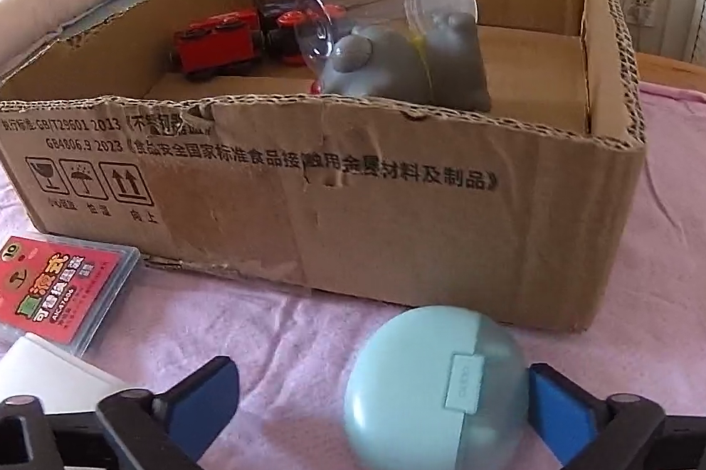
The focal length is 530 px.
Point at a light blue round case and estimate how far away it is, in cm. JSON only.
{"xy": [436, 401], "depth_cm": 11.1}
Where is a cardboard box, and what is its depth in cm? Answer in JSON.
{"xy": [499, 215], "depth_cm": 13.7}
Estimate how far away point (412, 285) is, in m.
0.167
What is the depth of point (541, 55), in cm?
29.3
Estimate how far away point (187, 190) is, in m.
0.167
